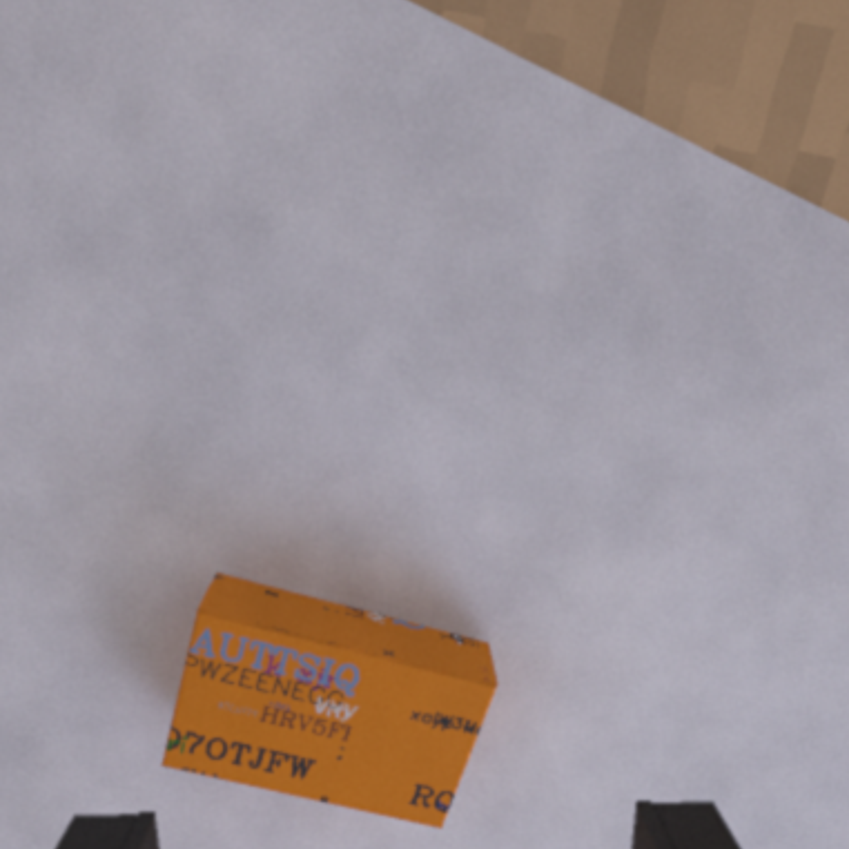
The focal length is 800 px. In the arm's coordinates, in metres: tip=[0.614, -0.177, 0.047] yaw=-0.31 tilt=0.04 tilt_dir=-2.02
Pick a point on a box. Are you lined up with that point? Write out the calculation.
Box: at (328, 703)
Where the gripper would land: (397, 581)
Gap right in the picture ~ -0.016 m
Gap up in the picture ~ -0.021 m
Picture right, in the arm's axes = (cos(yaw), sin(yaw)) = (cos(-0.31), sin(-0.31)) = (0.952, -0.305)
Picture up, in the arm's axes = (-sin(yaw), cos(yaw)) = (0.305, 0.952)
Move = gap right * picture right + gap up * picture up = -0.016 * (0.952, -0.305) + (-0.021) * (0.305, 0.952) = (-0.022, -0.015) m
Goal = tip + move = (0.614, -0.177) + (-0.022, -0.015) = (0.592, -0.192) m
Distance to move = sqrt((-0.022)**2 + (-0.015)**2) = 0.027 m
Lined up (within 0.02 m)? 0.027 >= 0.02, so no
